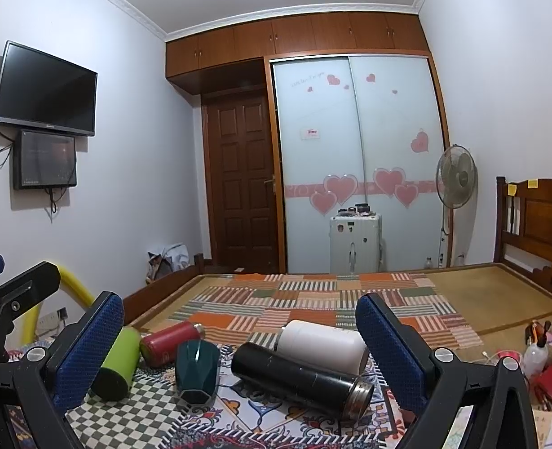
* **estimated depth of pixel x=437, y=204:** 2100 mm
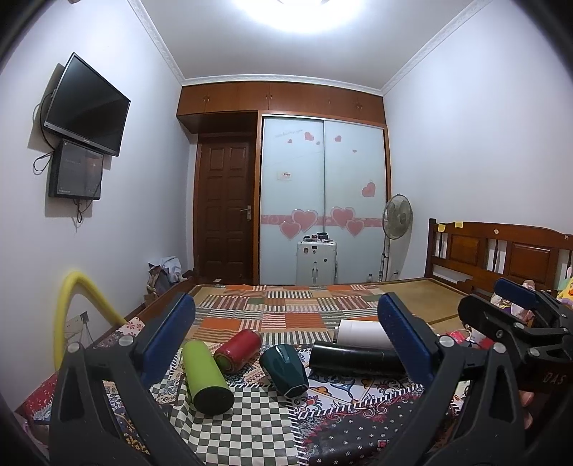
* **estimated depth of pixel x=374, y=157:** 2357 mm
